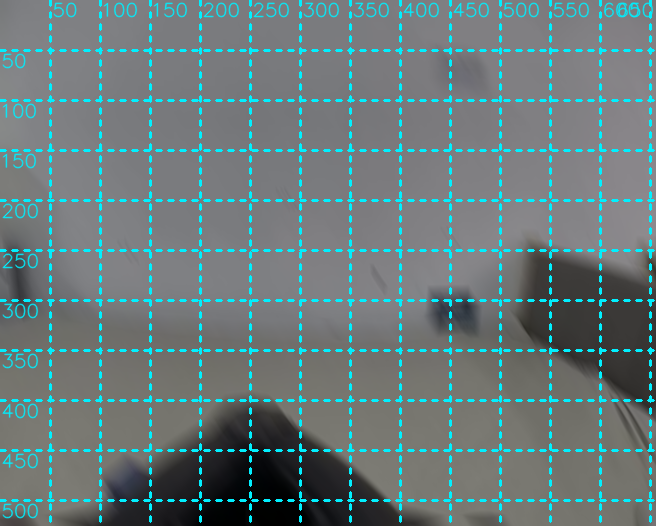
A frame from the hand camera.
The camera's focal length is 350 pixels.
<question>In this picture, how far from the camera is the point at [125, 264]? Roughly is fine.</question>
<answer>approx. 1255 mm</answer>
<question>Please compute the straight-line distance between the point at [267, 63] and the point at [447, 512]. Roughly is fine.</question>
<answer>approx. 1392 mm</answer>
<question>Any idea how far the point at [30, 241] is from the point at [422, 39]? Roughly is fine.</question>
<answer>approx. 1945 mm</answer>
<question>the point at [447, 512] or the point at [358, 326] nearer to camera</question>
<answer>the point at [447, 512]</answer>
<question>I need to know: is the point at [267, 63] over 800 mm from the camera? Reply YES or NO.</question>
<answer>YES</answer>
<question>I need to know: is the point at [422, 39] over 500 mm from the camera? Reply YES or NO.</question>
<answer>YES</answer>
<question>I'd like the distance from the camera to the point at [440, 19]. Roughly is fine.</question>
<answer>approx. 1147 mm</answer>
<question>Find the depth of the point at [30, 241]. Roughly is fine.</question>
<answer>approx. 1223 mm</answer>
